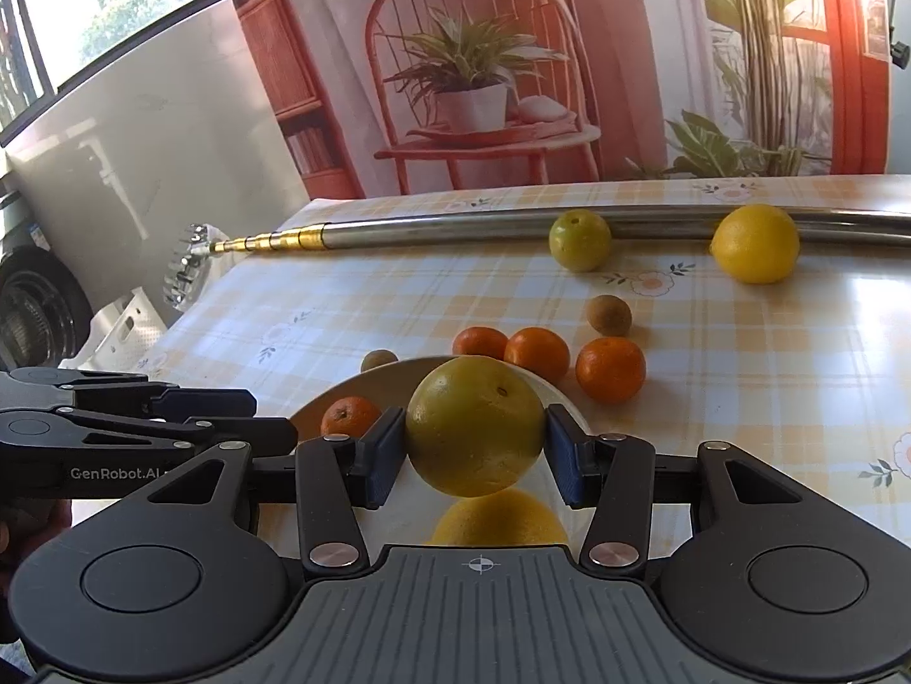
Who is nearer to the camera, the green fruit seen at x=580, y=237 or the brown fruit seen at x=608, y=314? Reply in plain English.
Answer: The brown fruit is in front.
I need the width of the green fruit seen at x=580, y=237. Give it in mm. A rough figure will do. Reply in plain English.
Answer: It's about 46 millimetres across.
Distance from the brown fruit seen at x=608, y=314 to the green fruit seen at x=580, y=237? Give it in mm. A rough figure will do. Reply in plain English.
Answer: roughly 77 millimetres
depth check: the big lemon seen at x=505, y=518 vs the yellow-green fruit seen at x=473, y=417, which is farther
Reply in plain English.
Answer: The big lemon, it's more distant.
